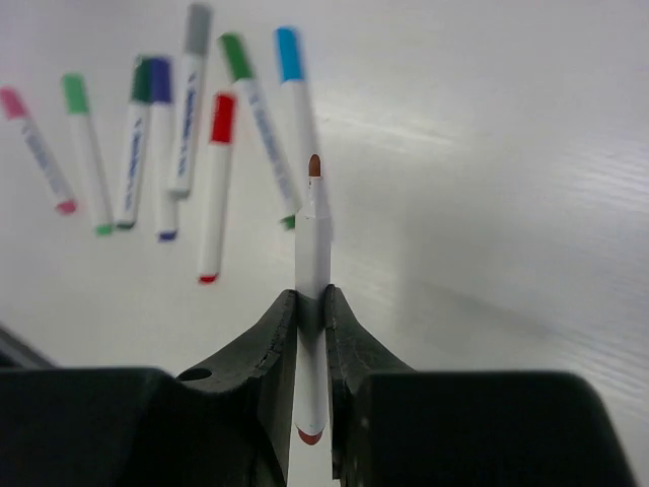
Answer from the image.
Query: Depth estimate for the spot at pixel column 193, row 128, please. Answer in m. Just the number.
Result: 0.258
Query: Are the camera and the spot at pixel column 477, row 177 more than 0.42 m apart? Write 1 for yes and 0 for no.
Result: 0
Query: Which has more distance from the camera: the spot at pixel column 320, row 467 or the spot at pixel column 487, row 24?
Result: spot at pixel column 320, row 467
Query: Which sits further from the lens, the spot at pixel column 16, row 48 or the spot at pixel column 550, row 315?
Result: spot at pixel column 16, row 48
